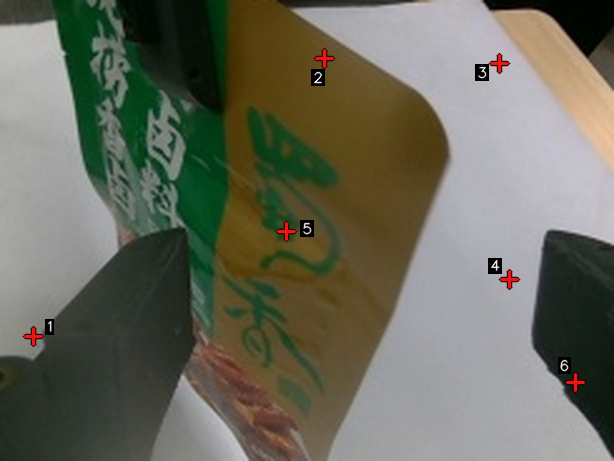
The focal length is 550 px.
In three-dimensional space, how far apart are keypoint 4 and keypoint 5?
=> 12 inches
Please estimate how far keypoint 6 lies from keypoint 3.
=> 20 inches
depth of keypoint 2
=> 4 inches
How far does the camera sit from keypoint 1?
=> 12 inches
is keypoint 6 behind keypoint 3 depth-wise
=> no
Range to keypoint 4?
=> 15 inches
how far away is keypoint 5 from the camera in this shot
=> 5 inches
